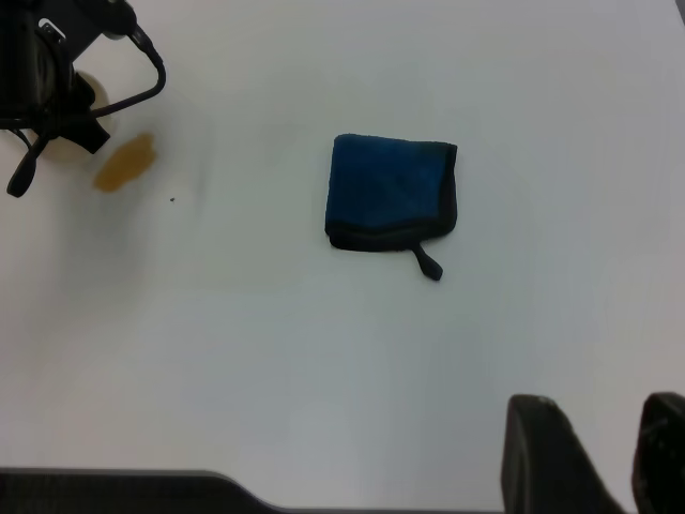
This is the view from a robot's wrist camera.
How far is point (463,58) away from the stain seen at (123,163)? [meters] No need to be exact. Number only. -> 0.37
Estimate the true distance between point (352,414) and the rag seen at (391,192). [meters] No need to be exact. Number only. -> 0.20
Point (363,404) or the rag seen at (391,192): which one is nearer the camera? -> point (363,404)
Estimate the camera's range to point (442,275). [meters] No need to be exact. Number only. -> 0.55
